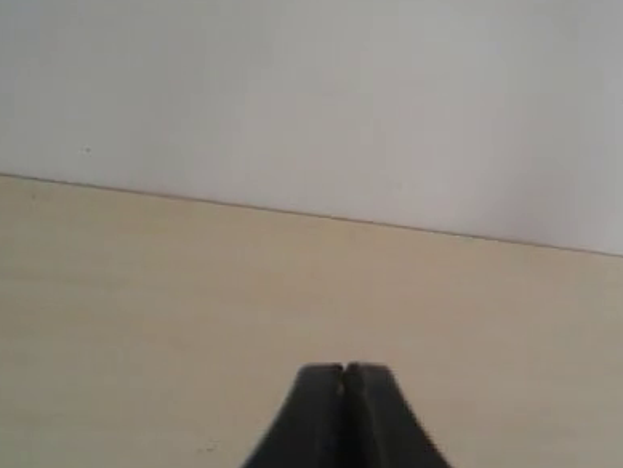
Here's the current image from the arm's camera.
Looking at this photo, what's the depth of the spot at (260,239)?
Its depth is about 650 mm.

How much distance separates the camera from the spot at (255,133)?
Somewhere near 601 mm.

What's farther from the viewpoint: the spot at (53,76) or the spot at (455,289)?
The spot at (455,289) is further away.

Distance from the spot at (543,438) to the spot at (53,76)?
Somewhere around 428 mm.

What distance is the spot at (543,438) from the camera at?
Maybe 568 mm.

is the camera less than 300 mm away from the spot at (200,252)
no

